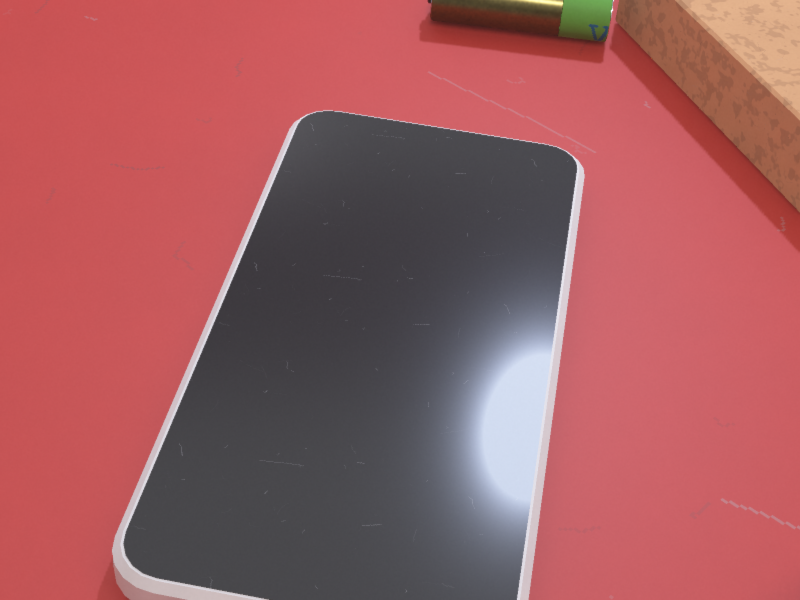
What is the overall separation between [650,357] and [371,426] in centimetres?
6.8

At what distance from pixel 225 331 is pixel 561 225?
0.083 m

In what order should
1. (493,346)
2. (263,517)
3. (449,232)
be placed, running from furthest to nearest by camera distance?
1. (449,232)
2. (493,346)
3. (263,517)

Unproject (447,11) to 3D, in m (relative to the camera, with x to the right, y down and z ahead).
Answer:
(0.013, -0.080, 0.388)

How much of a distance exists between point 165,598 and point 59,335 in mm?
76

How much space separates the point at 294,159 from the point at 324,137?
0.039ft

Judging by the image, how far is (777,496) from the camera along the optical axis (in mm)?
269

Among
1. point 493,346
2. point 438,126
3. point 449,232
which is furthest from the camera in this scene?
point 438,126

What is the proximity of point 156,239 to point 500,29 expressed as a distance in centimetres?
13.2

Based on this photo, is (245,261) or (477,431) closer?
(477,431)

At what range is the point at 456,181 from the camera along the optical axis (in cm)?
32.5

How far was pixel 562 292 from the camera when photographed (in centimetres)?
29.8

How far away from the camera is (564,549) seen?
0.255 metres

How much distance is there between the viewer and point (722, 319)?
0.307 metres

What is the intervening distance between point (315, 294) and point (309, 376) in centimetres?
2.5

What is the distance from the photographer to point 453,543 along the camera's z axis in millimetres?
244

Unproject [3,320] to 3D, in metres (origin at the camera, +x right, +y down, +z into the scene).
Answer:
(-0.083, 0.004, 0.291)

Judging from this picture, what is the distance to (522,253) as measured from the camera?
1.005ft

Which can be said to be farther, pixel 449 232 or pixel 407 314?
pixel 449 232

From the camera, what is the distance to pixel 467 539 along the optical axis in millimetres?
245

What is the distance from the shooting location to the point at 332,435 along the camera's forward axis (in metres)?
0.261

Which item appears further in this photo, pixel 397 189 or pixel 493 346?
pixel 397 189

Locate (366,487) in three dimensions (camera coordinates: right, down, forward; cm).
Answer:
(-0.6, 3.4, 25.2)
